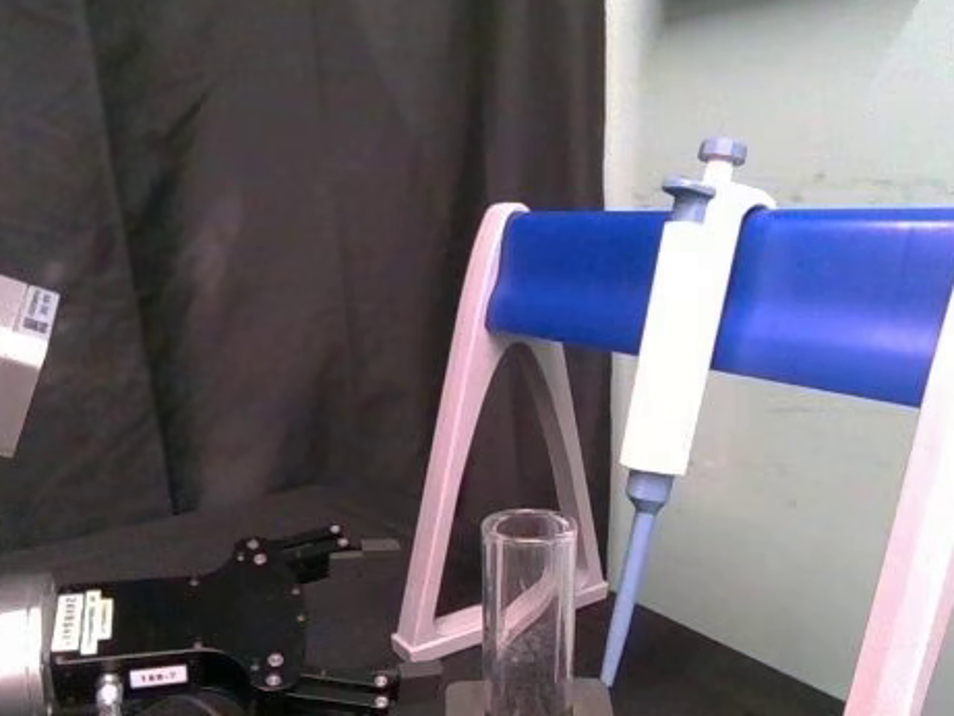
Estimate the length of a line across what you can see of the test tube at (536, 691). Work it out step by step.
Physical size ≈ 1.5 cm
Opposite edges: (487, 691), (570, 691)
Size in pixels = 570 - 487 = 83 px
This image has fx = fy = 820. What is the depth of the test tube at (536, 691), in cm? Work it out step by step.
Depth = focal length × physical size / size in pixels = 820 × 1.5 / 83 = 14.8 cm
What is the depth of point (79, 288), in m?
0.648
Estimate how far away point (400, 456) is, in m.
0.847
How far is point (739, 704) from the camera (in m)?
0.472
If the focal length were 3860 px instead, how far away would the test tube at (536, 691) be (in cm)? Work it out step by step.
Depth = focal length × physical size / size in pixels = 3860 × 1.5 / 83 = 69.8 cm
